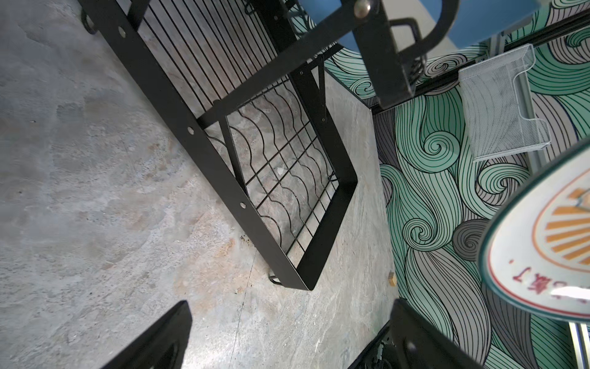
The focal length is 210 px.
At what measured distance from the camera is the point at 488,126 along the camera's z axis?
24.19 inches

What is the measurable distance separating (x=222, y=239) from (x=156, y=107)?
167mm

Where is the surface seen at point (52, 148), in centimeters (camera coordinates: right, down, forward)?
(-21.0, -3.4, 18.1)

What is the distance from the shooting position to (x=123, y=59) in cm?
20.8

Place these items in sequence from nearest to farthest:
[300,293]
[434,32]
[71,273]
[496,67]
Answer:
1. [434,32]
2. [71,273]
3. [300,293]
4. [496,67]

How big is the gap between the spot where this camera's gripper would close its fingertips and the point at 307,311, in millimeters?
336

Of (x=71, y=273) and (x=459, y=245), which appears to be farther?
(x=459, y=245)

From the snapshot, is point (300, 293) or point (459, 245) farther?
point (459, 245)

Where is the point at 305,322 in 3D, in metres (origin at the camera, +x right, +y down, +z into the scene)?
(0.026, 0.226, 0.379)

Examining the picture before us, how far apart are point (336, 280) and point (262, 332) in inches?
8.64

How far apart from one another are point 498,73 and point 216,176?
2.751 ft

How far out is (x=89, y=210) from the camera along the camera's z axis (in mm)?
192

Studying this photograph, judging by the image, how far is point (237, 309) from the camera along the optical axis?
0.285m

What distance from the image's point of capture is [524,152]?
0.611 m

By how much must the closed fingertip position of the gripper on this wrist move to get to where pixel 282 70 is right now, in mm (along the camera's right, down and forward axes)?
(-5, -128, 49)

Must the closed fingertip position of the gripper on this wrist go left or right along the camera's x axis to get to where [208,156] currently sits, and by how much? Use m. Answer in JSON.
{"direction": "left", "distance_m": 0.090}

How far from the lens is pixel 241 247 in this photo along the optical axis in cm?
30.6

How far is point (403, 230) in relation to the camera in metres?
0.810

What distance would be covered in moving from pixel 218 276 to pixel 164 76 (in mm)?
221

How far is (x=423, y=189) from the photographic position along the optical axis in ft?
2.539

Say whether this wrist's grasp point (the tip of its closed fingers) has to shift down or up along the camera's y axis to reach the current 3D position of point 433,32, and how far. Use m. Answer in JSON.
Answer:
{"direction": "up", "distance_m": 0.124}

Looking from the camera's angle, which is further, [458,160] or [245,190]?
[458,160]

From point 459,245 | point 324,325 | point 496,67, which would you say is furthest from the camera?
point 459,245

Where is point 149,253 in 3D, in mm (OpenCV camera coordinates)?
(-151, 64, 221)

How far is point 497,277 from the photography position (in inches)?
6.06

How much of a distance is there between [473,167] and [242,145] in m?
0.774

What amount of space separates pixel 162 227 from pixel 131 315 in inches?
3.22
